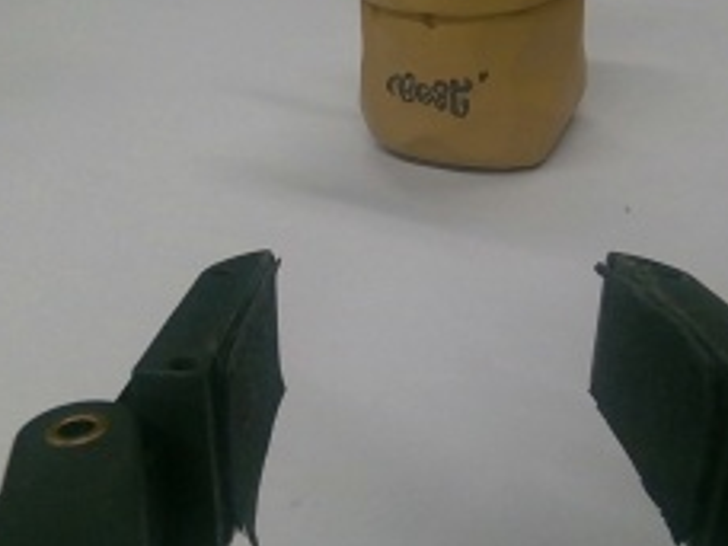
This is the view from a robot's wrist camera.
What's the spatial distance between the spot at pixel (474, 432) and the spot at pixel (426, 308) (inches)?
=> around 1.8 in
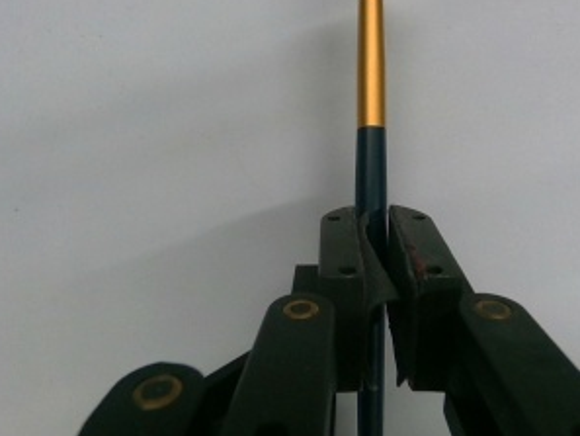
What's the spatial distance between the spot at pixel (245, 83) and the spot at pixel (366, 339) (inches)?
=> around 3.6 in
